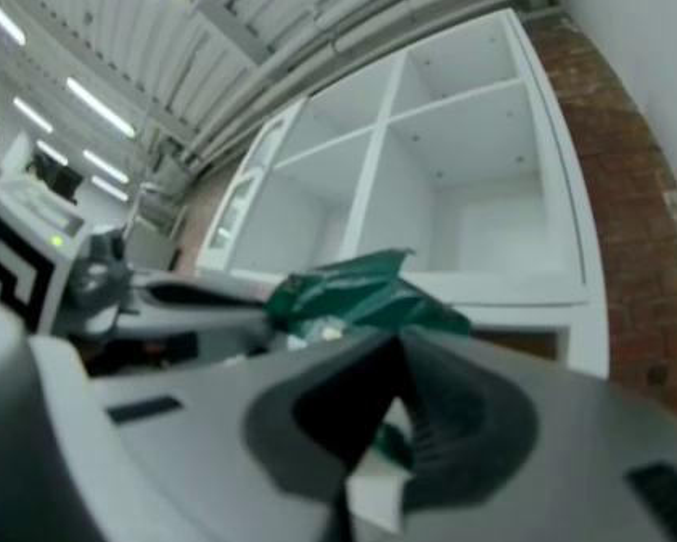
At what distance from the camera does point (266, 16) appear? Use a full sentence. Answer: Seen from the camera, point (266, 16) lies at a depth of 45.6 in.
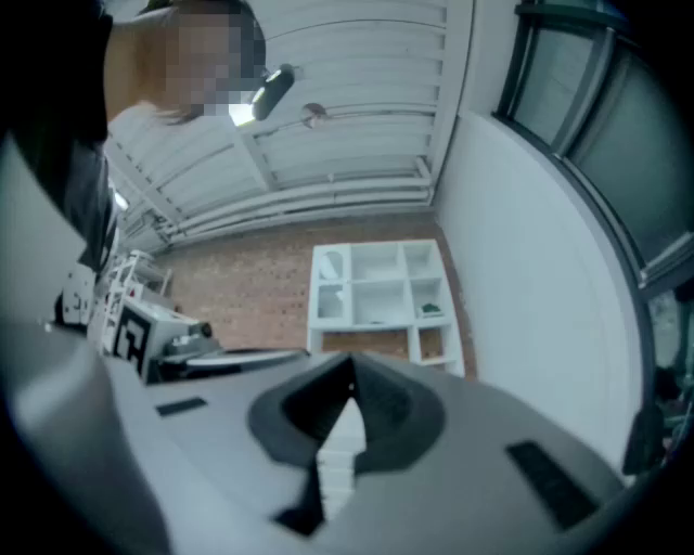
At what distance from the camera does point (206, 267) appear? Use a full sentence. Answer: Seen from the camera, point (206, 267) lies at a depth of 72.0 in.
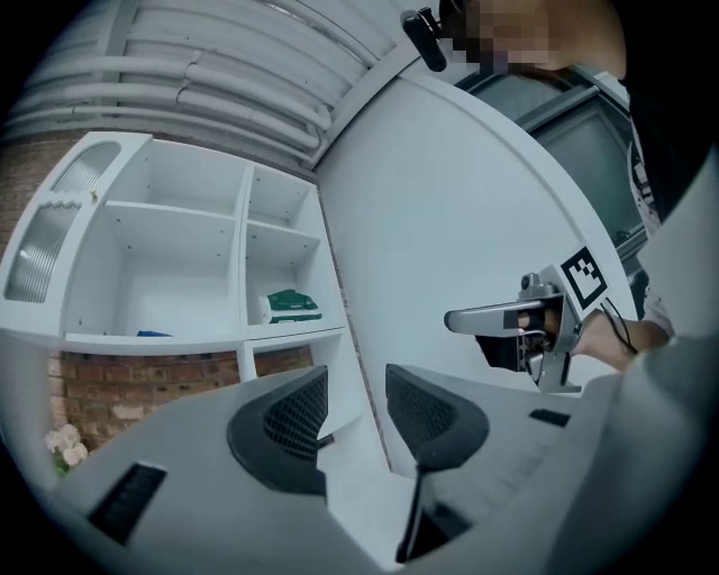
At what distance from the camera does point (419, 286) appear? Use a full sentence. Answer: Seen from the camera, point (419, 286) lies at a depth of 26.9 in.
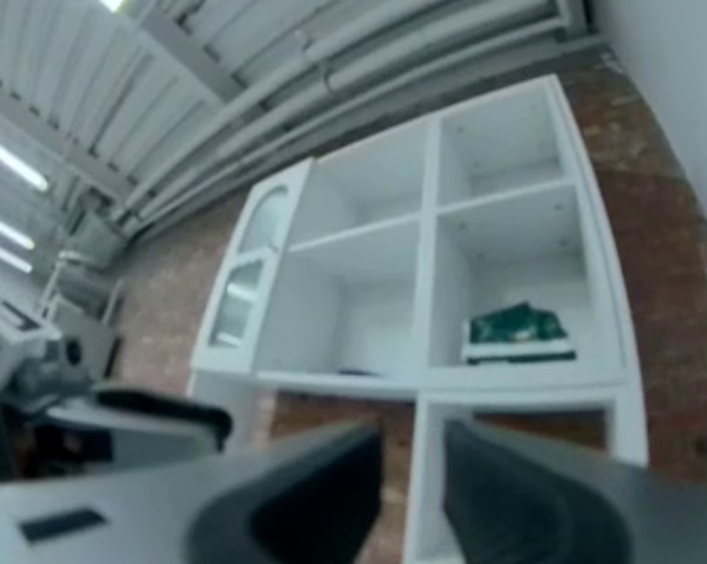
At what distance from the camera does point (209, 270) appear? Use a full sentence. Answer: Seen from the camera, point (209, 270) lies at a depth of 72.4 in.
